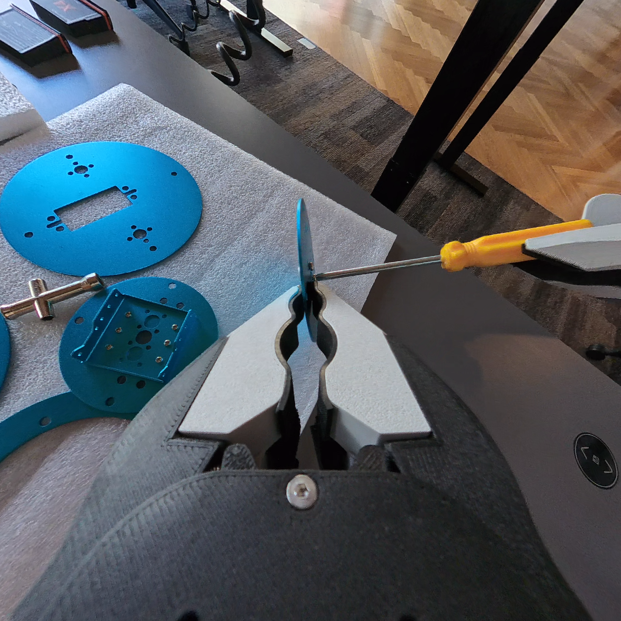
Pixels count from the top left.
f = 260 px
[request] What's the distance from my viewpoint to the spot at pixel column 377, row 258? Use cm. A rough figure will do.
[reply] Looks like 21 centimeters.
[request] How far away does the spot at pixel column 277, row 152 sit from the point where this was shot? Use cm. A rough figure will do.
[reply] I'd say 24 centimeters.
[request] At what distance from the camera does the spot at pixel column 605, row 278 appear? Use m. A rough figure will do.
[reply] The spot at pixel column 605, row 278 sits about 0.14 meters away.
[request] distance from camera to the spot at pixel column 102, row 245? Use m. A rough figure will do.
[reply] About 0.17 meters from the camera.
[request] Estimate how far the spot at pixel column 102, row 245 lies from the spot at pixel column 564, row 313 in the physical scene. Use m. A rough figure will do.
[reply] That's roughly 1.73 meters.
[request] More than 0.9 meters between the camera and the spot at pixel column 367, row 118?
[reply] yes
